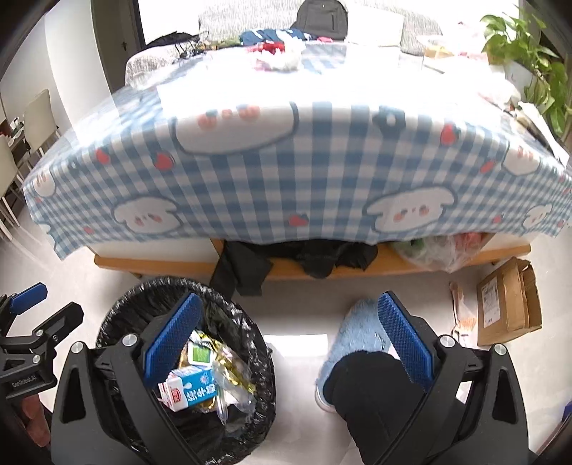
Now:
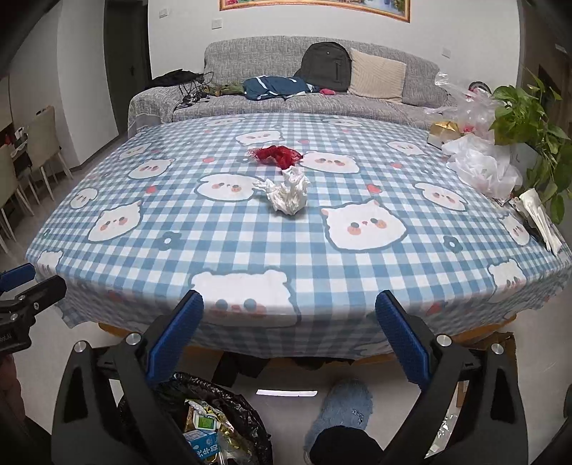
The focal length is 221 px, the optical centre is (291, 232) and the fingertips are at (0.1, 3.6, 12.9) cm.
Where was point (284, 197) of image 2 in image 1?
[279, 58]
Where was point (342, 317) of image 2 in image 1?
[344, 117]
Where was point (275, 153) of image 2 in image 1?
[271, 47]
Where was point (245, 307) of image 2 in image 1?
[236, 109]
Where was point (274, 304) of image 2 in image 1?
[268, 103]
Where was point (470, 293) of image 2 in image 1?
[483, 133]
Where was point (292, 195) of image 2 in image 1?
[288, 57]
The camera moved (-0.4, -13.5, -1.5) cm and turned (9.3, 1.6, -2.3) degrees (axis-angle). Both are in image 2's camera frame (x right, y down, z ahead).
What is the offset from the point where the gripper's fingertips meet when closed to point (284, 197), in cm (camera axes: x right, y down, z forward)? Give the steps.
In image 1: (279, 58)
Lens distortion: too large to triangulate
Depth by eye: about 25.5 cm
Right of the camera = (x - centre x) * depth / focal length = (284 - 291) * 25.5 / 221 = -0.8 cm
Down from the camera = (y - centre y) * depth / focal length = (197 - 232) * 25.5 / 221 = -4.0 cm
Offset = (right, down, depth) - fingertips = (-0.8, -4.0, 25.5) - (0.1, 3.6, 12.9) = (-0.9, -7.6, 12.6) cm
If I closed now, would that point be between the fingertips? no
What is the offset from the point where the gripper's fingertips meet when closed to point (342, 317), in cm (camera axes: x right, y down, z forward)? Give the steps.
In image 1: (344, 117)
Lens distortion: too large to triangulate
Depth by eye: about 17.8 cm
Right of the camera: about 4.4 cm
Down from the camera: about 7.3 cm
Offset = (right, down, depth) - fingertips = (4.4, 7.3, 17.8) - (0.1, 3.6, 12.9) = (4.3, 3.7, 4.9) cm
If I closed now, would that point be between the fingertips? no
